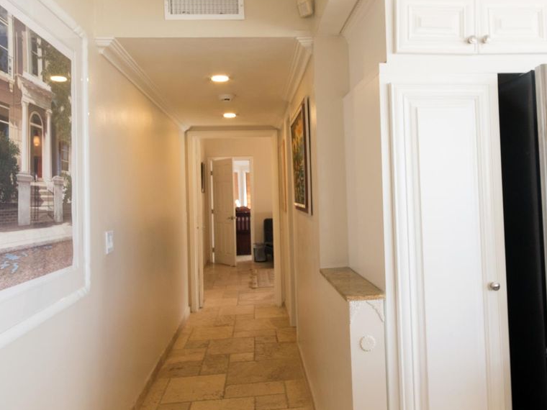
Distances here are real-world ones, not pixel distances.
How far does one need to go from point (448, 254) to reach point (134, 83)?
2189mm

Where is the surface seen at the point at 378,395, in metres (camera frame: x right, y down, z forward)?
(0.41, 0.74, 1.50)

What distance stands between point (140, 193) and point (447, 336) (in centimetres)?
207

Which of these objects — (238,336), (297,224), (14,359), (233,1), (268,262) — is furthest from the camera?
(268,262)

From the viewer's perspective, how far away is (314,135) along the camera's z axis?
80.3 inches

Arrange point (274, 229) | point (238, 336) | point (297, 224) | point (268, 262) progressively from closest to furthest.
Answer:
1. point (297, 224)
2. point (238, 336)
3. point (274, 229)
4. point (268, 262)

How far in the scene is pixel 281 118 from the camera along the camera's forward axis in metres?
4.16

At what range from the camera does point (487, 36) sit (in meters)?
1.48

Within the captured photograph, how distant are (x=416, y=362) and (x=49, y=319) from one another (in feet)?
4.57

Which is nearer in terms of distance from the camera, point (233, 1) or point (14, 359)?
point (14, 359)

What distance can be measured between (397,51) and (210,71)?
143cm

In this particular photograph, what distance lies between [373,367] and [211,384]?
71.8 inches

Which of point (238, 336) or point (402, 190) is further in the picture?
point (238, 336)

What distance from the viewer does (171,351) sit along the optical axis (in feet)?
11.7

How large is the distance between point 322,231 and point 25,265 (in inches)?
50.1

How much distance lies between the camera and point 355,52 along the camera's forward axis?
72.7 inches

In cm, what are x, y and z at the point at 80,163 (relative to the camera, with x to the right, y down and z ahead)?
(-84, -18, 173)

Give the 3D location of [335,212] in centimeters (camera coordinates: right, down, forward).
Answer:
(32, 4, 200)

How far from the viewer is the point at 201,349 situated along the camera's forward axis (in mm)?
3593

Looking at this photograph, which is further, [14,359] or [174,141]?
[174,141]

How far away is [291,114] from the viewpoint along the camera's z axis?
332cm

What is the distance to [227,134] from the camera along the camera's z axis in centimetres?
464

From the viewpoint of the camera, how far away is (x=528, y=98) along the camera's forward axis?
1.40 m
